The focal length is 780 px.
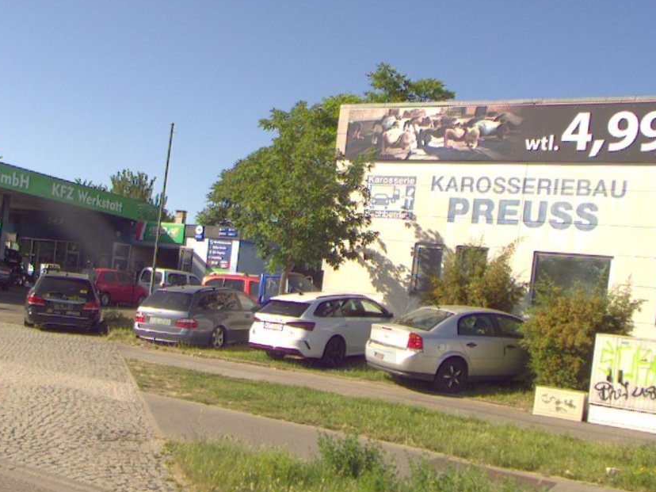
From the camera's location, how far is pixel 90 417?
8.81 m

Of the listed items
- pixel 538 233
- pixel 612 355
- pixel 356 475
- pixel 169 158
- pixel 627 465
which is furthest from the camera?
pixel 169 158

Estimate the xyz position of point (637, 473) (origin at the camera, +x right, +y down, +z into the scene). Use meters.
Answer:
(3.32, 2.37, 8.58)

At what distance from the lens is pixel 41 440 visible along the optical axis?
7.52m

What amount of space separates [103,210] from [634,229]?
95.9 feet

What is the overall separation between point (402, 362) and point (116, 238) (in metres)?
32.6

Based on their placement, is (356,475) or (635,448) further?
(635,448)

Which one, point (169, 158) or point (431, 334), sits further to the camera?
point (169, 158)

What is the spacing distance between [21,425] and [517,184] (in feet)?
45.2

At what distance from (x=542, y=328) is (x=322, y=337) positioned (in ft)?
13.9

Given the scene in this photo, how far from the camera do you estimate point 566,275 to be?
855 inches

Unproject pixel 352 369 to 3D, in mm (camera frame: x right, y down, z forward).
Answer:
(475, 2448, 16032)

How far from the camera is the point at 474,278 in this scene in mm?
17221

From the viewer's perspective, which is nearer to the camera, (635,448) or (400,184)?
(635,448)

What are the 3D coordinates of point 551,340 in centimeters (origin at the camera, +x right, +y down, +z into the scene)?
(390, 162, 1404)

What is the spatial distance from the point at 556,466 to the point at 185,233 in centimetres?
3432

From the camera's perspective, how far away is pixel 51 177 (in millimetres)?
37299

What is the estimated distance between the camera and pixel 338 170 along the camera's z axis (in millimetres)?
21181

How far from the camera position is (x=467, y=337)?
14269 mm

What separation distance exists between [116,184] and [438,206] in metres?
63.5

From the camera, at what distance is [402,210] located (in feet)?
66.6

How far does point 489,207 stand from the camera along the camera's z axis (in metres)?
19.3

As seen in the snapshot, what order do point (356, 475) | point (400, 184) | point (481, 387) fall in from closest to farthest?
point (356, 475)
point (481, 387)
point (400, 184)
